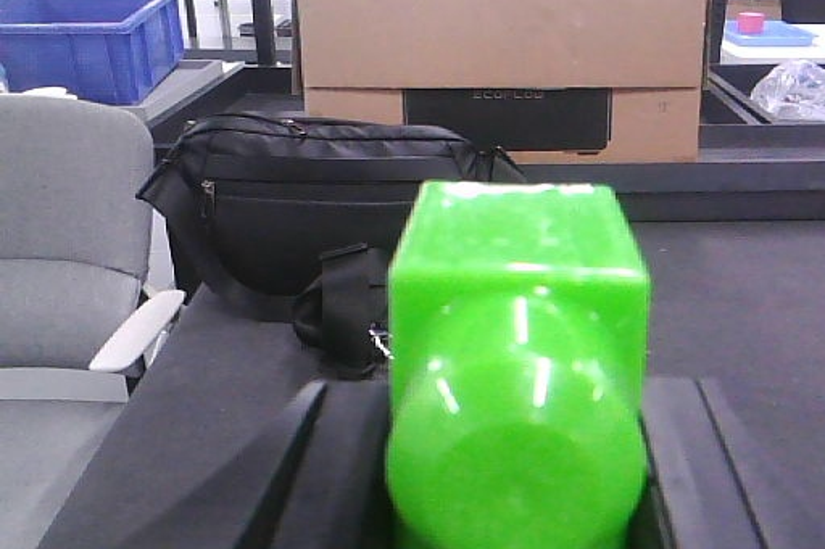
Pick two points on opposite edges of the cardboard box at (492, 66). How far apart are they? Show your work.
Physical size ≈ 45.2 cm
Opposite edges: (302, 66), (703, 66)
Apparent size = 703 − 302 = 401 px
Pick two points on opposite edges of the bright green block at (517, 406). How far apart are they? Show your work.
Physical size ≈ 2.6 cm
Opposite edges: (392, 405), (639, 407)
Apparent size = √((639 − 392)² + (407 − 405)²) = 247 px
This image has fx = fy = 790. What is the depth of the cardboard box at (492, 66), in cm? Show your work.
Depth = focal length × physical size / apparent size = 790 × 45.2 / 401 = 89.0 cm
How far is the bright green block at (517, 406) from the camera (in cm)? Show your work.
Depth = focal length × physical size / apparent size = 790 × 2.6 / 247 = 8.3 cm
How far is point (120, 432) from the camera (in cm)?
58.6
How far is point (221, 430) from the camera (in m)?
0.58
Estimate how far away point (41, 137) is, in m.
1.10
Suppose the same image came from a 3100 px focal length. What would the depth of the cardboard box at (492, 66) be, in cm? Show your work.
Depth = focal length × physical size / apparent size = 3100 × 45.2 / 401 = 349.4 cm
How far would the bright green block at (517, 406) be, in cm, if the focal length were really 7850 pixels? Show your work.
Depth = focal length × physical size / apparent size = 7850 × 2.6 / 247 = 82.6 cm
